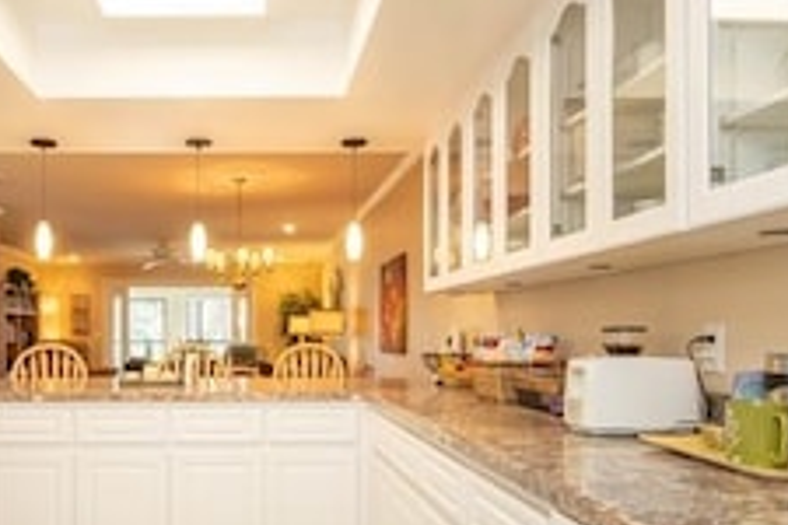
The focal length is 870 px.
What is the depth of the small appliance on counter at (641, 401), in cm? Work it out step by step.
Opposite edges: (562, 396), (703, 396)
Actual size ≈ 35.2 cm
Size in the image = 703 - 562 = 141 px
Depth = focal length * actual size / size in the image = 870 * 35.2 / 141 = 217.2 cm
